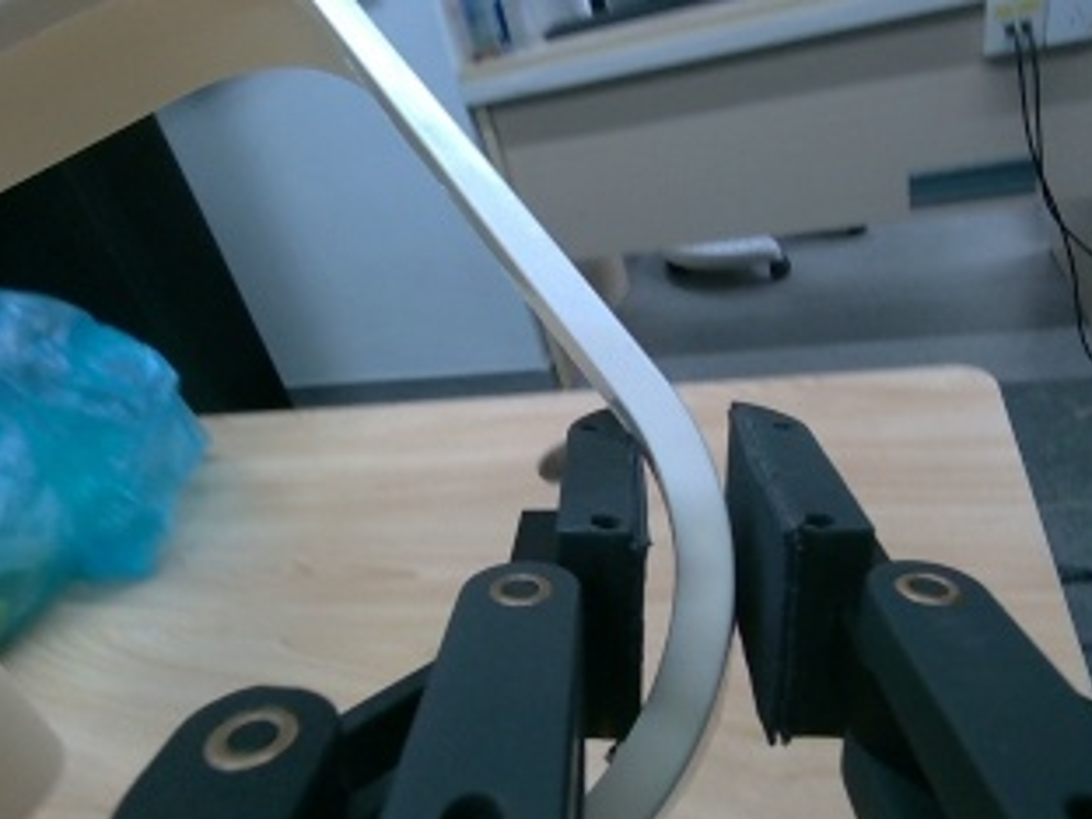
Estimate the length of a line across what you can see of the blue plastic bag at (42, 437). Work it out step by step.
True size ≈ 19.2 cm
Opposite edges: (42, 295), (42, 610)
Apparent size = 610 - 295 = 315 px
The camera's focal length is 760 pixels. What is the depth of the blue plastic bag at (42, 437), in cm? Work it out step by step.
Distance = focal length × true size / apparent size = 760 × 19.2 / 315 = 46.3 cm
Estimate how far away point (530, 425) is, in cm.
52.8
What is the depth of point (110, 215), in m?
1.437
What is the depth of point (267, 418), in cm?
63.9
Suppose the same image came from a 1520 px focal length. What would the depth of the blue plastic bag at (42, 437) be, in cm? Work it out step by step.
Distance = focal length × true size / apparent size = 1520 × 19.2 / 315 = 92.6 cm
